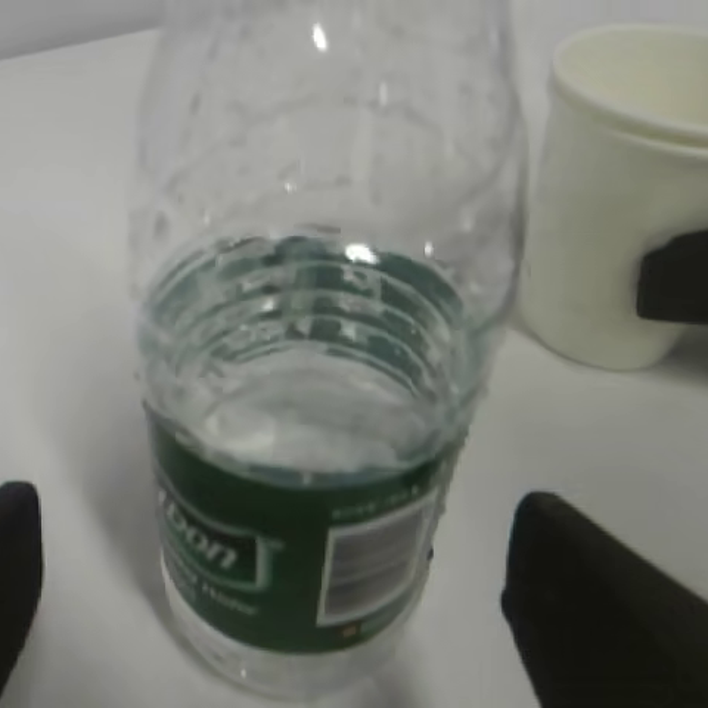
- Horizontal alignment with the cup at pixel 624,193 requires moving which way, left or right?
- Right
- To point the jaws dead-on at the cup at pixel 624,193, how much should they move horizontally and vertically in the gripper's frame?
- Right 91 mm; up 37 mm
